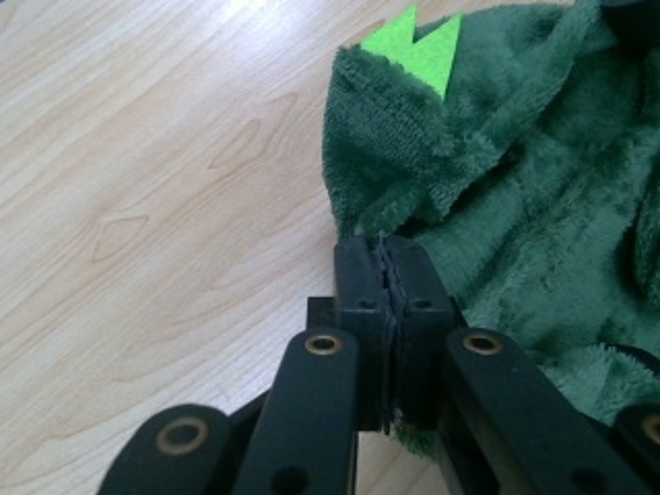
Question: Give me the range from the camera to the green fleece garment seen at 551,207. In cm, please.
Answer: 14.7

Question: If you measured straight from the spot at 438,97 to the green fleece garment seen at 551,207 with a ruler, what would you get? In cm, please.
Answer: 6.6

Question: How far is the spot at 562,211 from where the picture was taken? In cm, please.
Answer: 14.6

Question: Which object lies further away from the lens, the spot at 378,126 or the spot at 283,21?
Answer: spot at 283,21

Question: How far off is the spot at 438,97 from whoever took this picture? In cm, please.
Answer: 10.7

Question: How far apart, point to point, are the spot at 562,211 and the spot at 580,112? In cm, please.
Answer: 3.3

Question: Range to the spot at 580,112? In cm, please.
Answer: 14.7

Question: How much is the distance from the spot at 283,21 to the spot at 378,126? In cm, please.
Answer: 18.6

